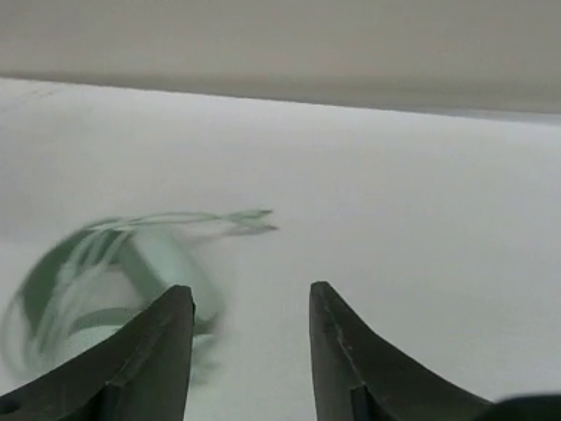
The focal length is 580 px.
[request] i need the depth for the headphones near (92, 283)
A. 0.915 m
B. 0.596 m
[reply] B
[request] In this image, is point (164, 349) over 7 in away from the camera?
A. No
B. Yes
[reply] A
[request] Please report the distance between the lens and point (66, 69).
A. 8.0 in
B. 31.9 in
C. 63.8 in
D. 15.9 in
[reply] B
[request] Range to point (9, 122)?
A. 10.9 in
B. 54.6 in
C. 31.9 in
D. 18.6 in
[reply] C
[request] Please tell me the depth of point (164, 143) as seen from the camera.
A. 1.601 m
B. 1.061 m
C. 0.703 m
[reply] C
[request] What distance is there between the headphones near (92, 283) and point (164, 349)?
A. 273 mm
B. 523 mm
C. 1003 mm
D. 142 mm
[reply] B
